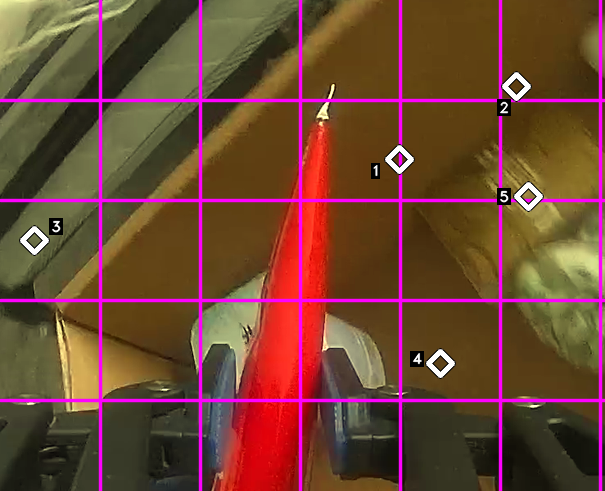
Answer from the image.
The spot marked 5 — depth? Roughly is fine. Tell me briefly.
Looks like 22 cm.
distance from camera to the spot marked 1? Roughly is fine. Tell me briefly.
24 cm, roughly.
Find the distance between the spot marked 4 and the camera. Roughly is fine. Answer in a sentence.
It's about 25 cm away.
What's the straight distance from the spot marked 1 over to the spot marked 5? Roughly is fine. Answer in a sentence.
It comes to 5 cm.
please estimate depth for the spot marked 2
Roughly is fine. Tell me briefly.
23 cm from the camera.
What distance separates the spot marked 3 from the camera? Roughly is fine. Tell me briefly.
About 72 cm from the camera.
